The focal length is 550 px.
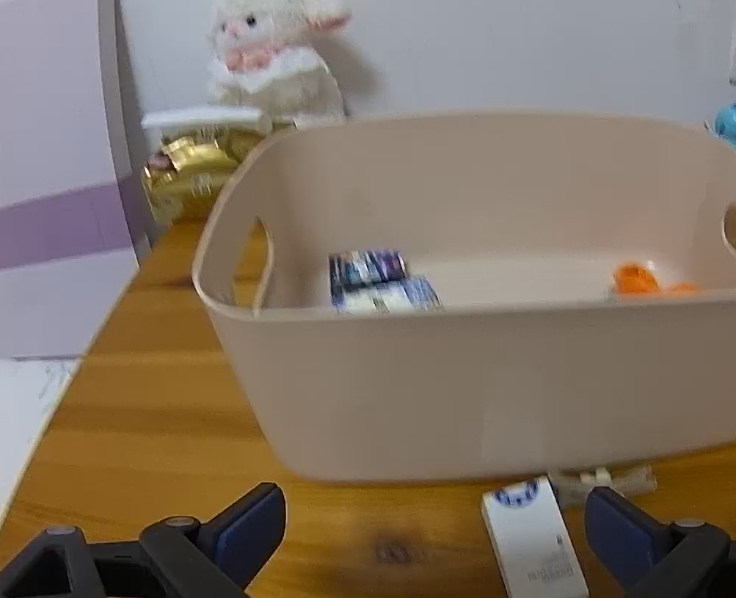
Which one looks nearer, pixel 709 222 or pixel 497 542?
pixel 497 542

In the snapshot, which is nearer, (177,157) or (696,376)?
(696,376)

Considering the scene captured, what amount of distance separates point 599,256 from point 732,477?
0.20 m

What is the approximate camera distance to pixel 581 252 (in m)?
0.38

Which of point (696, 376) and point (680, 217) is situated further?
point (680, 217)

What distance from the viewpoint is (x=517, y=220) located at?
0.37 metres

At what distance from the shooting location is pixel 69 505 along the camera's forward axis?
0.877ft

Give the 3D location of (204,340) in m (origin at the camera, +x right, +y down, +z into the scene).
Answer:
(-0.114, 0.026, 0.370)

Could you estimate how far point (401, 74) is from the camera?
2.103 feet

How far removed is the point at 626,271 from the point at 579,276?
0.04m

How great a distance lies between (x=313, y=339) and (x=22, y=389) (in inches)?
30.25

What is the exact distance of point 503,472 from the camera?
23.9 centimetres

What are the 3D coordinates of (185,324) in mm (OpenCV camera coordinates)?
(-135, 16, 389)

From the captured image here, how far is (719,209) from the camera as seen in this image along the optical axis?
30.5 cm

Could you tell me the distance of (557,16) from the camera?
57.5cm

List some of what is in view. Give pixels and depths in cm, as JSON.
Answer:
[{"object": "beige plastic bin", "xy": [525, 367], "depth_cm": 18.9}, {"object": "white plush lamb", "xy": [275, 48], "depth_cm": 52.9}, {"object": "gold packet", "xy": [194, 166], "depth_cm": 50.1}, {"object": "small white box", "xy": [536, 547], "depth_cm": 20.8}, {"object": "orange toy", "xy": [646, 279], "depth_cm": 32.7}]

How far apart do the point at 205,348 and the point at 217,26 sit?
1.199 feet

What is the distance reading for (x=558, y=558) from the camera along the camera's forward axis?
0.663ft
